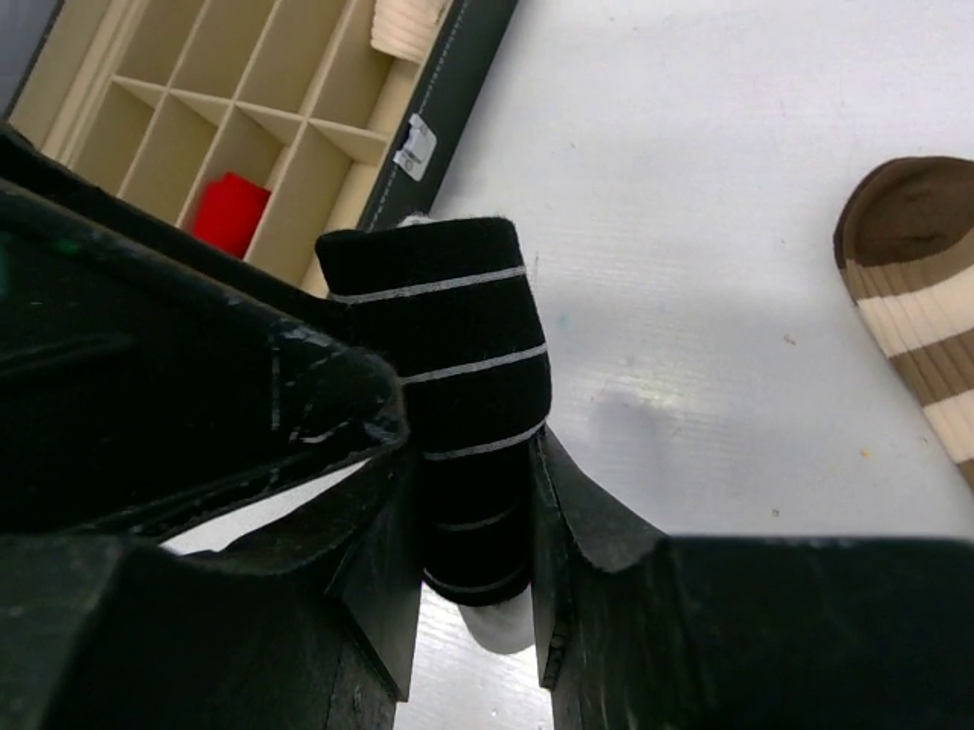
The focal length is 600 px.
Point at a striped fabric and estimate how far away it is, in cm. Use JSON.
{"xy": [431, 295], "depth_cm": 11.2}
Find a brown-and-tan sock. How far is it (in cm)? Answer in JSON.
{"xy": [904, 234], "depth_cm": 24.2}
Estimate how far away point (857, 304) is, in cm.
24.8
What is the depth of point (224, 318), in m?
0.073
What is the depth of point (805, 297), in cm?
26.5
